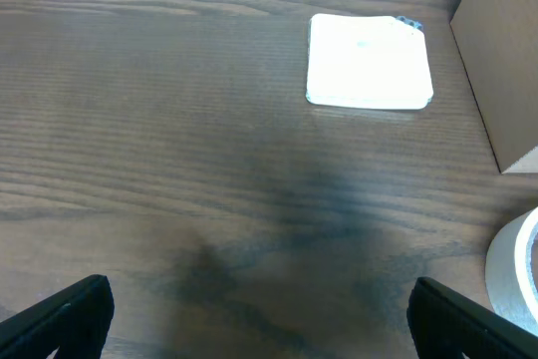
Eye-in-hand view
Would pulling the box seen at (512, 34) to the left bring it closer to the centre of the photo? Yes.
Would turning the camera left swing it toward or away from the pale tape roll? Away from.
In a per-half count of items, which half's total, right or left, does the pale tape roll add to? Right.
